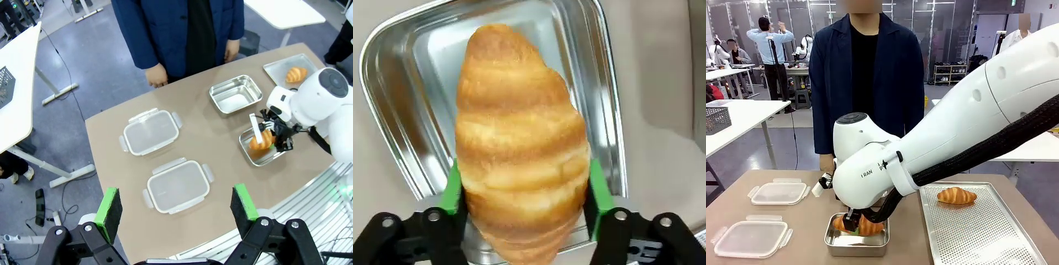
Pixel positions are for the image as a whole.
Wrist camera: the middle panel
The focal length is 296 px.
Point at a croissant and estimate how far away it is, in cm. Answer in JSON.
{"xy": [518, 141], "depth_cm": 11.0}
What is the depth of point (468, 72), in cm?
12.0
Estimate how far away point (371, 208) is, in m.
0.229
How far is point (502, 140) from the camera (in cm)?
11.1
